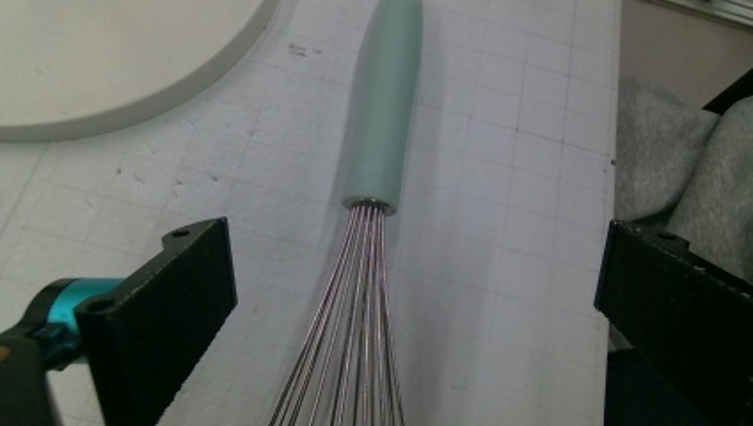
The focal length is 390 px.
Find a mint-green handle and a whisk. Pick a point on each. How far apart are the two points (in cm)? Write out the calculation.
Mint-green handle: at (391, 48), depth ≈ 16.5 cm
Whisk: at (341, 391), depth ≈ 14.6 cm
Difference in the image plane ≈ 13.9 cm
Depth difference = 16.5 − 14.6 = 1.9 cm
Straight-line distance = √(difference in the image plane² + depth difference²) = √(13.9² + 1.9²) = 14.0 cm
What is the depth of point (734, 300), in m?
0.063
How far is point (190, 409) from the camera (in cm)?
13.9
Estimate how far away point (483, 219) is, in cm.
17.1
